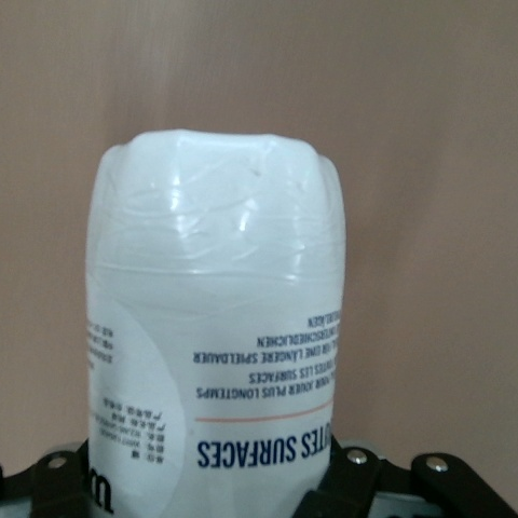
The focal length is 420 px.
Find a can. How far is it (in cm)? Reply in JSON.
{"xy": [220, 313], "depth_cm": 9.5}
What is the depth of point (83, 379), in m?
0.208
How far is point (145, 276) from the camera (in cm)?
9.6
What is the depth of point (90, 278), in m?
0.107
